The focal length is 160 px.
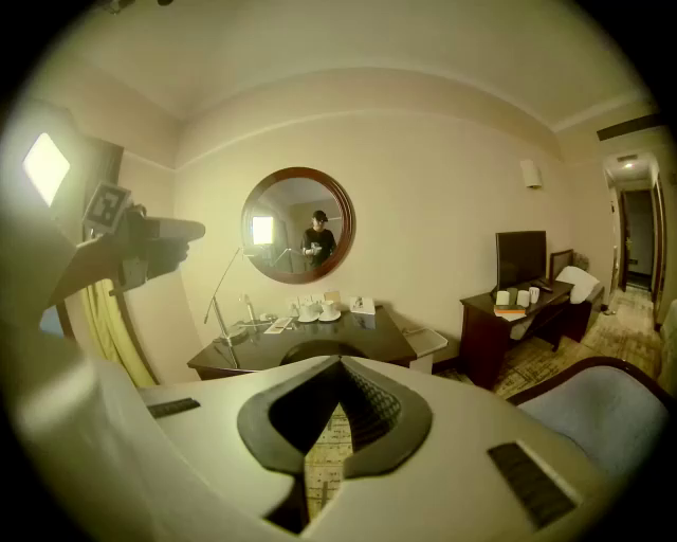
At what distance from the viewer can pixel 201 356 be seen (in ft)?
2.216

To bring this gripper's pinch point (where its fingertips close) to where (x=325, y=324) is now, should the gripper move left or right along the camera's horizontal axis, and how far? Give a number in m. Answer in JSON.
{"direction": "left", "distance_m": 0.064}

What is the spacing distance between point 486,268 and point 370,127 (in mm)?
1405

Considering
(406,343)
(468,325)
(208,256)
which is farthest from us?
(208,256)

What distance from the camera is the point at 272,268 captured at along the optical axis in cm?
109.9

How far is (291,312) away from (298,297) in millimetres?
132

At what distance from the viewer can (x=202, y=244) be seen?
3.624 ft

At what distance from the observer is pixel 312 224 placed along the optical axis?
3.439 ft

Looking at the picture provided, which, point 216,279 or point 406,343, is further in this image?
point 216,279

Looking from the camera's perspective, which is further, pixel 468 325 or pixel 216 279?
pixel 216 279

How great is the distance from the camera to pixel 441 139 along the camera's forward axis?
2.927 ft

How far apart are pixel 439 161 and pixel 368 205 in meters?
0.680

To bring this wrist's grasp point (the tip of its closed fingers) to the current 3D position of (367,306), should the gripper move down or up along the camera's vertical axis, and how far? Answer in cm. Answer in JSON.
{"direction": "down", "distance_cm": 14.5}

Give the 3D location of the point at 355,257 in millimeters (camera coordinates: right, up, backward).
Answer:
(127, 117, -1068)

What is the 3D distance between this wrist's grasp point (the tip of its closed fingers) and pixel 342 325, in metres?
0.841

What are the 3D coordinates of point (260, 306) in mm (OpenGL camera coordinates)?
(-587, -241, -1154)

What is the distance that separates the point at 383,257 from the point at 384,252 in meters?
0.037

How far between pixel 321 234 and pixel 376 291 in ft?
1.783

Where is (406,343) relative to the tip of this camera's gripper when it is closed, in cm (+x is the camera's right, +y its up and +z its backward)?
(31.1, -24.5, -52.9)

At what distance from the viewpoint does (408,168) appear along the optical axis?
3.137 feet

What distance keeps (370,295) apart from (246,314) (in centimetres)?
97.2

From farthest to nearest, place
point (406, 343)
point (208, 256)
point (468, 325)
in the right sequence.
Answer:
point (208, 256) > point (468, 325) > point (406, 343)

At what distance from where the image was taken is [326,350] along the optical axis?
0.689 m

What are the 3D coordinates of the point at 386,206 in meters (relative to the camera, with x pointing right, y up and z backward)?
(0.335, 0.461, -1.008)

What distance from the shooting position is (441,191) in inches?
37.88

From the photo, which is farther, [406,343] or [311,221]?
[311,221]

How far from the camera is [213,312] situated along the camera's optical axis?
1183 mm
